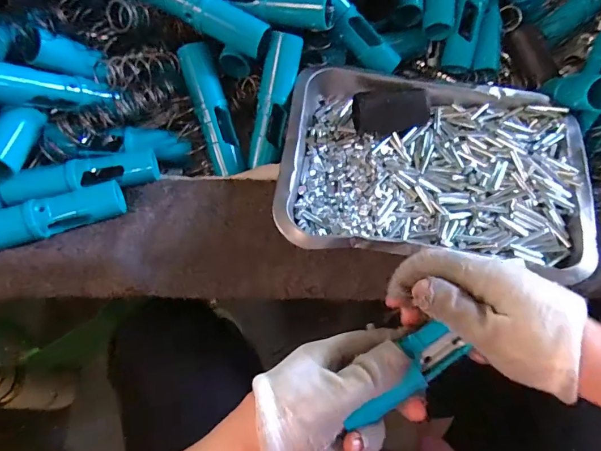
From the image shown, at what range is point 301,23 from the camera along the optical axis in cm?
34.7

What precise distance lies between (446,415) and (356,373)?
341 millimetres

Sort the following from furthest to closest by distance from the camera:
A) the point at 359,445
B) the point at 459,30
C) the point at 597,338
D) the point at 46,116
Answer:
the point at 459,30
the point at 46,116
the point at 359,445
the point at 597,338

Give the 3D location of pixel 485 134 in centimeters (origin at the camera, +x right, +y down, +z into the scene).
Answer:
(16.4, -8.0, 35.5)

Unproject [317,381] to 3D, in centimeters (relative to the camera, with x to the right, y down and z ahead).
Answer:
(1.0, 9.0, 23.3)

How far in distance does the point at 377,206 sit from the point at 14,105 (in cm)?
30.3

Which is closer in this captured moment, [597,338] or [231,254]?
[597,338]

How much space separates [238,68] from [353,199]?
15.8cm

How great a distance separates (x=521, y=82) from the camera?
1.431 ft

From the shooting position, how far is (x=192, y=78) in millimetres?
363

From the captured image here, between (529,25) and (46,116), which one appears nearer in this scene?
(46,116)

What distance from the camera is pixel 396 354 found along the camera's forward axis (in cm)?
24.1

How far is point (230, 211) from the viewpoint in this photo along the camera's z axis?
359 mm

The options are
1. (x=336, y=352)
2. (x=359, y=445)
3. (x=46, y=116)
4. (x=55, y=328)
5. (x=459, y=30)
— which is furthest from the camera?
(x=55, y=328)

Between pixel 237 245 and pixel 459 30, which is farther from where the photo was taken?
pixel 459 30

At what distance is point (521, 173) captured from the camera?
0.336 m

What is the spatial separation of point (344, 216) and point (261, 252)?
8.4 cm

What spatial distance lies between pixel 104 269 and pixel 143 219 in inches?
2.24

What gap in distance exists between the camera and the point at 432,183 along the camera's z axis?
13.53 inches

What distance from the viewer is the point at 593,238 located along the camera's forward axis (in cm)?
31.1

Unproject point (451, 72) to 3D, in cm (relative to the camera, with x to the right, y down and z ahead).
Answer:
(15.0, -15.1, 39.7)

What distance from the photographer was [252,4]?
346 millimetres

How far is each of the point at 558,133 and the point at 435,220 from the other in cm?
14.1
